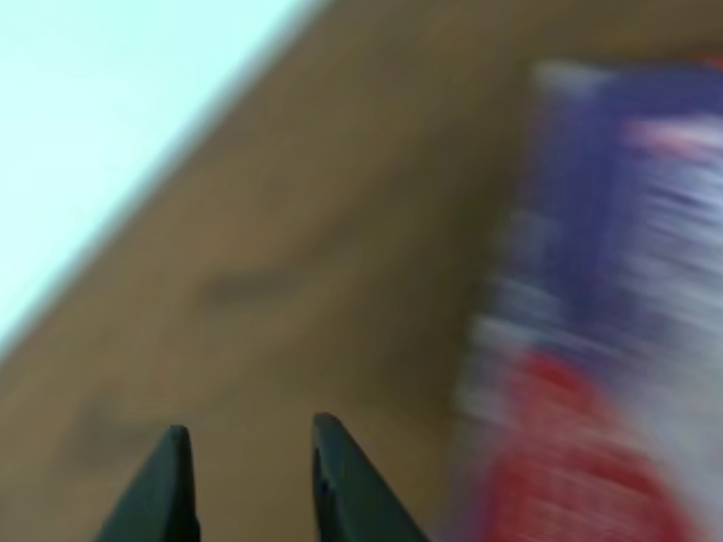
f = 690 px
<question>Is it the spot at pixel (162,341) or the spot at pixel (415,511) that's closer to the camera? Reply in plain English.</question>
<answer>The spot at pixel (415,511) is closest.</answer>
<question>Is it the spot at pixel (107,124) or the spot at pixel (347,249) that's closer to the camera? Reply in plain English.</question>
<answer>The spot at pixel (347,249) is closest.</answer>
<question>Is it the spot at pixel (262,111) or the spot at pixel (536,222) that's closer to the camera? Reply in plain English.</question>
<answer>The spot at pixel (536,222) is closest.</answer>
<question>Is the gap between the camera and the spot at pixel (205,9) smaller than 0.1 m? Answer yes or no.</question>
<answer>no</answer>
<question>what is distance between the spot at pixel (107,124) and the spot at pixel (415,511)
Reply in plain English.</question>
<answer>Somewhere around 0.193 m.</answer>
<question>How far apart are the spot at pixel (347,249) and the spot at pixel (205,9) in real space, point to point? Reply in plain English.</question>
<answer>About 0.124 m apart.</answer>
